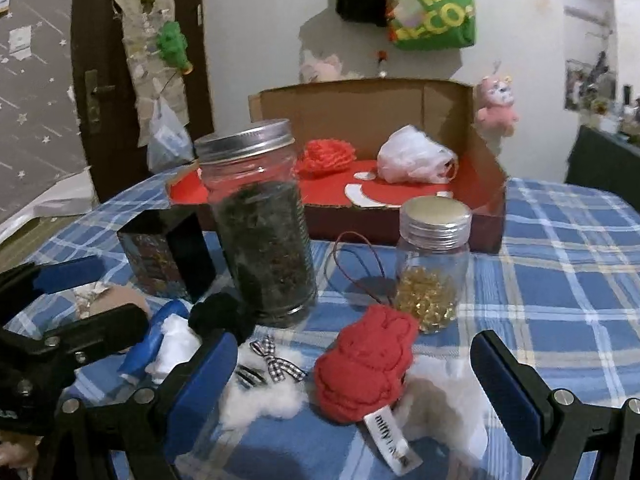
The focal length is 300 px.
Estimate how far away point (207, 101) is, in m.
1.36
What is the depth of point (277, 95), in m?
0.47
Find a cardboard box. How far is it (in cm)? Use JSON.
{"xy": [361, 112], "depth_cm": 45.5}
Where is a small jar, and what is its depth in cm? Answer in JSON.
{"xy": [431, 264], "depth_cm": 16.0}
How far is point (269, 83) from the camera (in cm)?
128.6
